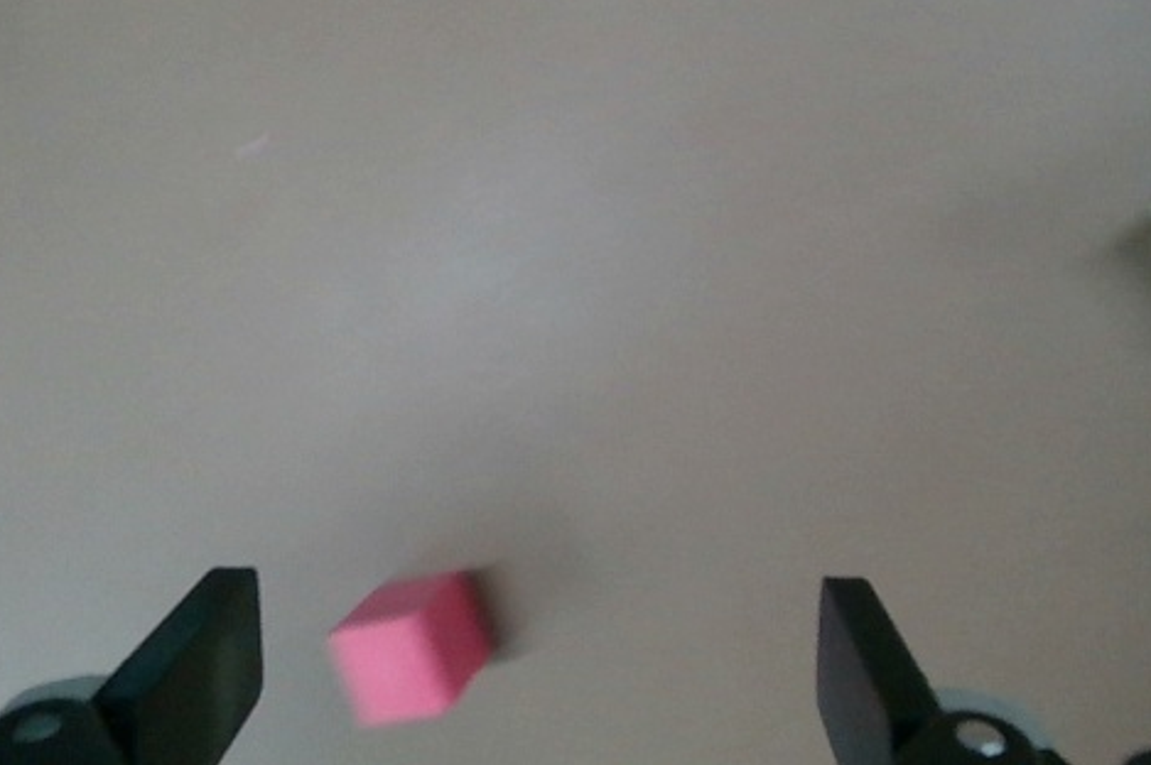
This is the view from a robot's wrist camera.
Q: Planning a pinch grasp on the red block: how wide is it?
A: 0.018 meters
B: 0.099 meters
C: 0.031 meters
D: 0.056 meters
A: B
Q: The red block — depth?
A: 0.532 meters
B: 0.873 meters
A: A
